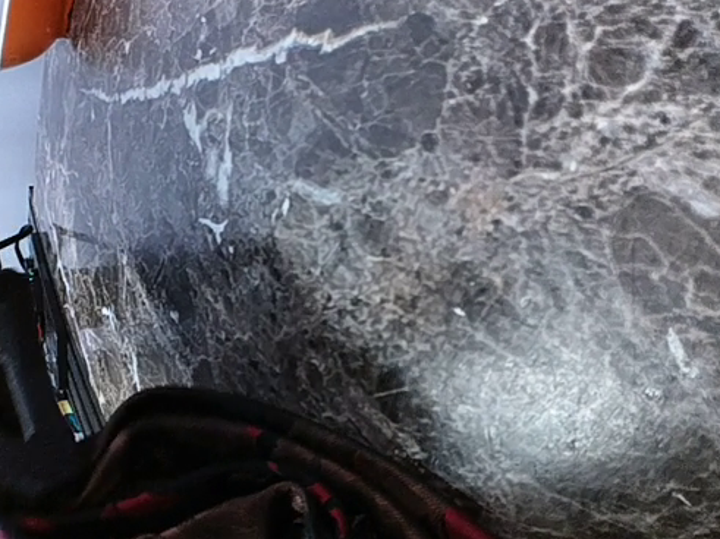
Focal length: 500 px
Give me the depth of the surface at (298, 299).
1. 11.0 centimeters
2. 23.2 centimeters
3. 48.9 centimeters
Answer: 1
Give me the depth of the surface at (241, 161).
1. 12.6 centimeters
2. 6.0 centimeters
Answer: 1
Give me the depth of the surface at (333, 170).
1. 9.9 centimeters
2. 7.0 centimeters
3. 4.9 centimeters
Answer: 1
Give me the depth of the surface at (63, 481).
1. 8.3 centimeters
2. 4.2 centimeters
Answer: 1
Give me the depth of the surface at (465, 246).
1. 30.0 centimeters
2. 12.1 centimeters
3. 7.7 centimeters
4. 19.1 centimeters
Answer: 3
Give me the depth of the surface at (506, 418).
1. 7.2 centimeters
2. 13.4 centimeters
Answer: 1
